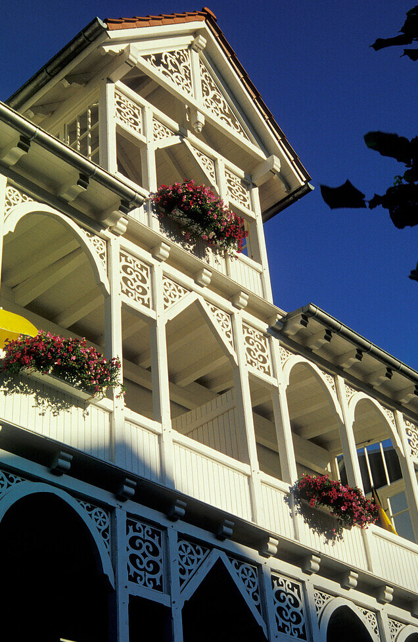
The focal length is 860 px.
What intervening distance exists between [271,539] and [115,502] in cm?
263

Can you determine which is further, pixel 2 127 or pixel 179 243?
pixel 179 243

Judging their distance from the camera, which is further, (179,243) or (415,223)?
(179,243)

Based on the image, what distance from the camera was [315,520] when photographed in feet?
41.3

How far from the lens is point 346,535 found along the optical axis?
1301 cm

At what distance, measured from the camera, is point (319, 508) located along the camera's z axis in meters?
12.7

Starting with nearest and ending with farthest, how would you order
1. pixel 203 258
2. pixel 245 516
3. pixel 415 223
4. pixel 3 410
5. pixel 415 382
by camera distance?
pixel 415 223 → pixel 3 410 → pixel 245 516 → pixel 203 258 → pixel 415 382

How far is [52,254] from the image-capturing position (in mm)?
12652

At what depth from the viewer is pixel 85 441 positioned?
9.89 metres

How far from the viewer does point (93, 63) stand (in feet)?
46.8

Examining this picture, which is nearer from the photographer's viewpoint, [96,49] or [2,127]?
[2,127]

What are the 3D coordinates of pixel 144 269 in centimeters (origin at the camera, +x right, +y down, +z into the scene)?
(-93, -74, 1237)

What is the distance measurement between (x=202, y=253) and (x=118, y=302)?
2.56m

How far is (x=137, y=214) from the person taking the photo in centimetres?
1287

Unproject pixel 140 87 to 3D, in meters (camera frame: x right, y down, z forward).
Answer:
(-1.25, -4.25, 15.73)

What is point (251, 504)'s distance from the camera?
38.4 feet

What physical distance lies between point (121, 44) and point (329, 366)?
6501 millimetres

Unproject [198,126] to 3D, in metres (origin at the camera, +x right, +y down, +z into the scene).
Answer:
(-0.18, -3.42, 15.20)

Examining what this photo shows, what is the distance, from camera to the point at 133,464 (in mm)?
10299

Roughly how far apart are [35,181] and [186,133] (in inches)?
169

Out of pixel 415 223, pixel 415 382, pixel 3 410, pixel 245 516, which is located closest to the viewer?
pixel 415 223

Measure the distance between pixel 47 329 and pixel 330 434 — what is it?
7258 millimetres

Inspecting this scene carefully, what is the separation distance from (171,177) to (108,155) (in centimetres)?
372
